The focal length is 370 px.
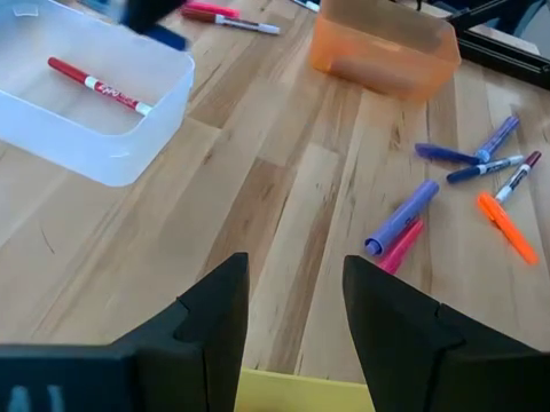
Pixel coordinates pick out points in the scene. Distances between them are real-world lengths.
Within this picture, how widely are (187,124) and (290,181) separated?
12.1 centimetres

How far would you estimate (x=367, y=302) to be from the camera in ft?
0.29

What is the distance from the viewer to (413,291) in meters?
0.08

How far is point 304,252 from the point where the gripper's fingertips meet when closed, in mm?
205

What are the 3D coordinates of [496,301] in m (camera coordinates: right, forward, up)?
(0.197, 0.329, -0.085)

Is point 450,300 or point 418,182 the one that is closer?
point 450,300

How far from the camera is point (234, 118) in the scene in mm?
398

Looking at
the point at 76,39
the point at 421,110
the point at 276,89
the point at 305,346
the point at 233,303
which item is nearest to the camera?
the point at 233,303

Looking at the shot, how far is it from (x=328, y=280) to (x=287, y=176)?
113mm

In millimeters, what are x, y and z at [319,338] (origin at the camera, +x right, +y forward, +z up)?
(32, 271, -97)

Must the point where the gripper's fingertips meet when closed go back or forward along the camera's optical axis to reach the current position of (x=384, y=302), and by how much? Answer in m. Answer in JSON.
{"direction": "back", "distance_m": 0.031}

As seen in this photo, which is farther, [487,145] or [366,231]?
[487,145]

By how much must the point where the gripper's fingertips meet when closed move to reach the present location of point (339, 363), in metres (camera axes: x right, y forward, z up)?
(0.038, 0.153, -0.092)

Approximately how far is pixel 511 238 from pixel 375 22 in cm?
34.7

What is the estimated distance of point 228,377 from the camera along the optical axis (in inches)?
2.97

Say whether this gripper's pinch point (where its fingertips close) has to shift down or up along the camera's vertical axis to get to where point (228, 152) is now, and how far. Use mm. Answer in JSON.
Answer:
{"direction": "up", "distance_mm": 72}

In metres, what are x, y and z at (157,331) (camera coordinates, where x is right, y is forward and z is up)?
(-0.019, 0.061, -0.021)

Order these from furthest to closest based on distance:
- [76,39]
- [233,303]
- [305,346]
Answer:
[76,39], [305,346], [233,303]

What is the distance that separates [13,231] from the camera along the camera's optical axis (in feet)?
0.87

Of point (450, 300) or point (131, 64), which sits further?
point (131, 64)

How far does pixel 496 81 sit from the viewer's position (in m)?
0.60

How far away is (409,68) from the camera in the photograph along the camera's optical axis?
0.47 meters

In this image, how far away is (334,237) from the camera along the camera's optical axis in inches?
13.04

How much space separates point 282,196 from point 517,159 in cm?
32.3

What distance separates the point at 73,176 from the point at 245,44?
29.8 centimetres

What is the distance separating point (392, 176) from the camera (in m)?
0.40

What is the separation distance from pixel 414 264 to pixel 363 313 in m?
0.26
